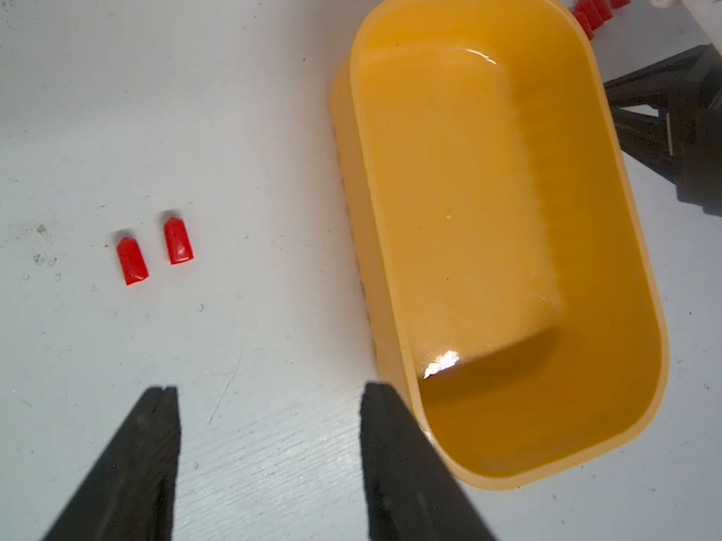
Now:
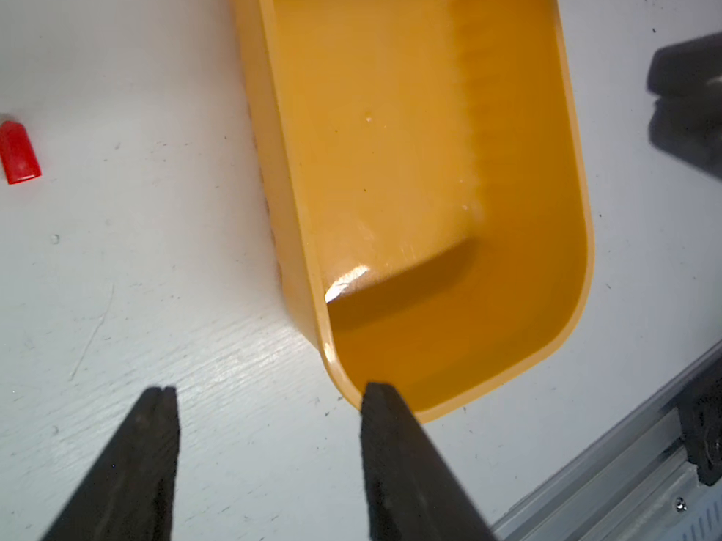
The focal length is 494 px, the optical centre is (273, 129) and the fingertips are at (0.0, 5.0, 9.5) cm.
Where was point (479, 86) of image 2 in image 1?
[548, 188]
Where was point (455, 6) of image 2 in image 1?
[522, 120]
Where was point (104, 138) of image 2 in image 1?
[237, 230]
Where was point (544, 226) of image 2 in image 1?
[618, 316]
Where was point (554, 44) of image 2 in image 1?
[611, 150]
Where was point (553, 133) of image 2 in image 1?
[618, 232]
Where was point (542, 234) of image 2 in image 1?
[617, 325]
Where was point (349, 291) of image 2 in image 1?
[439, 370]
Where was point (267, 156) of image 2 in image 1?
[363, 246]
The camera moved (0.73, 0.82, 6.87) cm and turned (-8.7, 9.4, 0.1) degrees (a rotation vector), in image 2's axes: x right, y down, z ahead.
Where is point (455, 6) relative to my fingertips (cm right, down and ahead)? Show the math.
Match in image 1: (522, 120)
Lens distortion: small, but non-square pixels can throw off triangulation
Depth by eye ≈ 30.2 cm
Right of the camera ≈ 11.1 cm
Down from the camera ≈ -7.1 cm
Offset = (right, down, depth) - fingertips = (11.1, -7.1, 30.2) - (0.0, 5.0, 9.5) = (11.1, -12.1, 20.7) cm
Is that point where the fingertips would close? no
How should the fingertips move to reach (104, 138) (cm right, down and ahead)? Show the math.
Match in image 1: (237, 230)
Lens distortion: small
With the camera's turn undone = (237, 230) rotated by (8.7, -9.4, -0.1) degrees = (155, 155)
Disparity in x = 155 - 104 = 51 px
Pixels from centre = 155 - 273 = -118 px
Depth = (focal length × move right - pixels from centre × move ahead) / disparity = (494 × 0.73 - (-118) × 6.87) / 51 = (360.62 - (-810.66)) / 51 = 1171.28 / 51 = 23.0 cm
Right of the camera = (x - centre x) × depth / focal length = (104 - 273) × 23.0 / 494 = -7.9 cm
Down from the camera = (y - centre y) × depth / focal length = (138 - 129) × 23.0 / 494 = 0.4 cm
Offset = (right, down, depth) - fingertips = (-7.9, 0.4, 23.0) - (0.0, 5.0, 9.5) = (-7.9, -4.6, 13.5) cm
Is that point where the fingertips would close? no
